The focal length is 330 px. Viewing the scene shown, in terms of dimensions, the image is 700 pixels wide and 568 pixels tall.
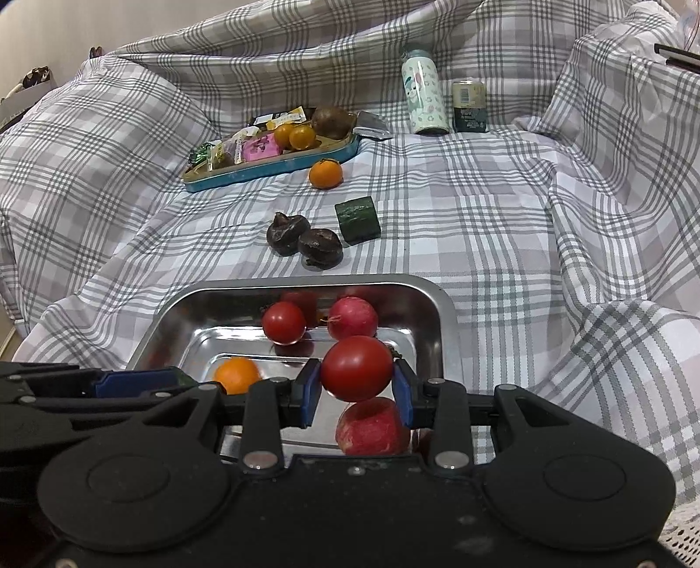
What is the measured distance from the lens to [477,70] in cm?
46.7

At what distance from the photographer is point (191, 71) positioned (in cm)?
51.1

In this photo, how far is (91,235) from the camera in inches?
15.54

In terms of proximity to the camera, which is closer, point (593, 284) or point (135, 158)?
point (593, 284)

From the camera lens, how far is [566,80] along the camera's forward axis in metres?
0.38

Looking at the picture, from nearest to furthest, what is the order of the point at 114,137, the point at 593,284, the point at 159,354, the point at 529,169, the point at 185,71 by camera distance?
the point at 593,284 < the point at 159,354 < the point at 529,169 < the point at 114,137 < the point at 185,71

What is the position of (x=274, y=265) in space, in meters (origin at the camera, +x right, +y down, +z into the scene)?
(-0.082, -0.023, 0.312)

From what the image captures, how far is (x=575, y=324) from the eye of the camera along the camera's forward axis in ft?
0.57

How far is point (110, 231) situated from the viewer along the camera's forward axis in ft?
1.39

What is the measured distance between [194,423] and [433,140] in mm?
521

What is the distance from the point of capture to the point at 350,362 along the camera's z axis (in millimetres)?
136

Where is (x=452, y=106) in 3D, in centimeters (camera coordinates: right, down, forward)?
(16.6, -32.5, 50.4)

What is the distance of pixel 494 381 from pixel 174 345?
0.27 meters

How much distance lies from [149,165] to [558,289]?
63.9cm

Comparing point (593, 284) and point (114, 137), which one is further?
point (114, 137)

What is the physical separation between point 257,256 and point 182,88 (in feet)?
1.84

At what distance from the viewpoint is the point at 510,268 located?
0.26 metres

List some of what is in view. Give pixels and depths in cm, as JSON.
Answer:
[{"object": "red-pink fruit", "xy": [372, 426], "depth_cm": 16.6}, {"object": "red tomato", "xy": [357, 368], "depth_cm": 13.5}]
